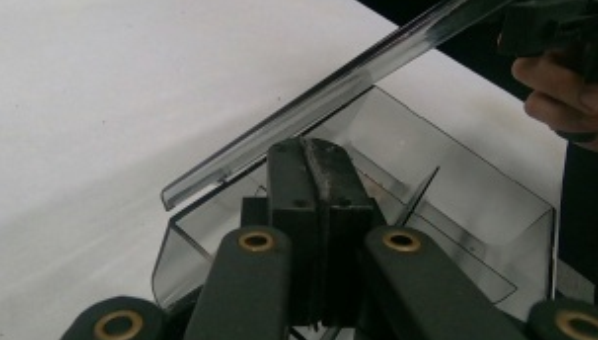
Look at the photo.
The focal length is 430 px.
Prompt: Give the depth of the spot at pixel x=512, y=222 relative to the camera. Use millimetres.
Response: 266 mm

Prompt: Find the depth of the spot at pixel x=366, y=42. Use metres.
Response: 0.463 m

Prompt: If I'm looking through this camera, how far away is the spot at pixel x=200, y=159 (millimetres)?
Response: 222 mm

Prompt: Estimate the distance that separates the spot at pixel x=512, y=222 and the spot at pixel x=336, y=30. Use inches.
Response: 10.7 in

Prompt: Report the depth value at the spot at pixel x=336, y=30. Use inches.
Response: 17.8 in

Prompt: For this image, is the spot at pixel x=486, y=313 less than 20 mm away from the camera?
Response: no

